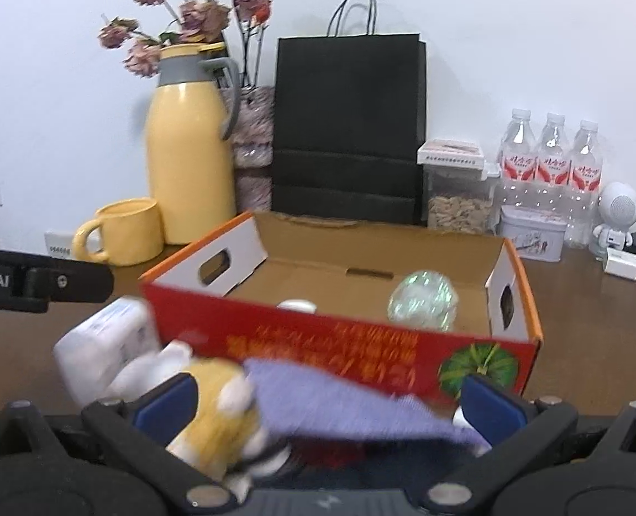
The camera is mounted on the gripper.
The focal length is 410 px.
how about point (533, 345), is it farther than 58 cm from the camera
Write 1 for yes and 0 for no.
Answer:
0
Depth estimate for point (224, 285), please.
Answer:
46.2 cm
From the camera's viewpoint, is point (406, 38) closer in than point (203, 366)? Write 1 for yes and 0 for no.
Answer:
0
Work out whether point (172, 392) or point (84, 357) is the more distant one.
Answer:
point (84, 357)
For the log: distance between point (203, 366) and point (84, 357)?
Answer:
11.2 cm
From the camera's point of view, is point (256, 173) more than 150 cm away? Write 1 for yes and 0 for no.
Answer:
0
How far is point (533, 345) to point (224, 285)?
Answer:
33.0 cm
